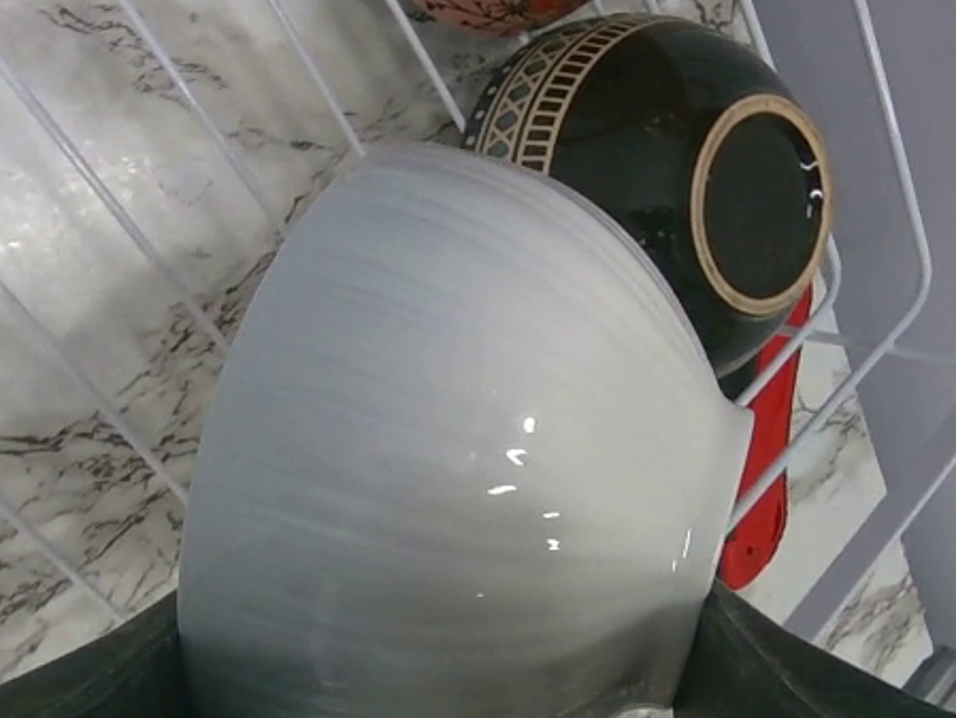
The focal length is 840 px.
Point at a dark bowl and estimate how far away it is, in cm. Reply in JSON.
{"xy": [648, 111], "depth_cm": 19.6}
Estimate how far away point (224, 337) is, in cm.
22.7
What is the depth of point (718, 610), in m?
0.118
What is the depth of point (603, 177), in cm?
19.7
